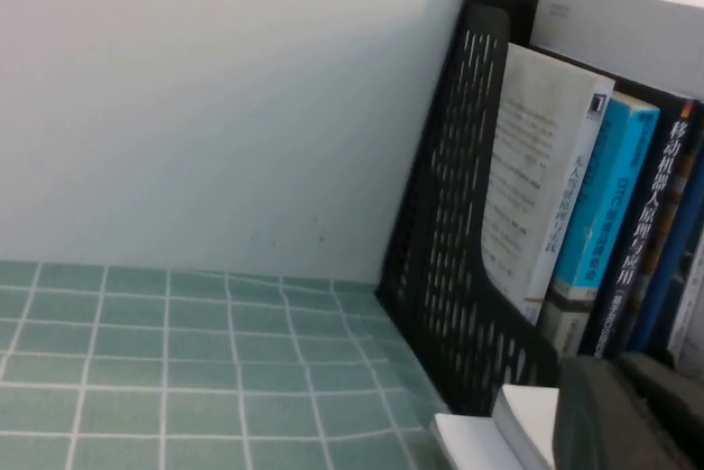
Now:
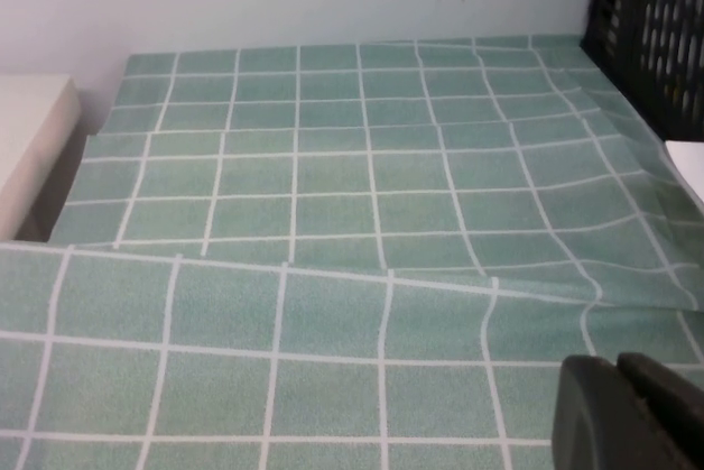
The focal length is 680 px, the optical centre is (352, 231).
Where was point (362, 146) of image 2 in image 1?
[158, 381]
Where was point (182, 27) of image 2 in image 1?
out of view
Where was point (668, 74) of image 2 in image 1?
[444, 335]
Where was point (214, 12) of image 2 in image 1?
[21, 225]
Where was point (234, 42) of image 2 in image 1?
[38, 255]
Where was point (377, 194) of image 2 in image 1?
[166, 438]
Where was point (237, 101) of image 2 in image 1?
[28, 319]
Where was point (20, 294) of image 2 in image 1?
out of view
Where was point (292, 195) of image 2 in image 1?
[71, 435]
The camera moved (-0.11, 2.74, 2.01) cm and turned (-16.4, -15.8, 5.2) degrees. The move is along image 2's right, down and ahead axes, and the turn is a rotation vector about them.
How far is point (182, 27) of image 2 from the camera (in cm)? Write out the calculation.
In image 1: out of view, so can't triangulate
Estimated depth ≈ 55.8 cm
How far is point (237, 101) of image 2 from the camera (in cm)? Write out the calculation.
In image 1: (28, 319)
Lens distortion: small
With the camera's turn undone = (28, 319) rotated by (16.4, 15.8, -5.2) degrees = (237, 141)
Parallax in y = 141 - 101 = 40 px
Pixels from centre = 141 - 231 = -90 px
Depth = (focal length × move down - pixels from centre × move ahead) / parallax = (680 × 2.74 - (-90) × 2.01) / 40 = (1863.2 - (-180.9)) / 40 = 2044.1 / 40 = 51.1 cm
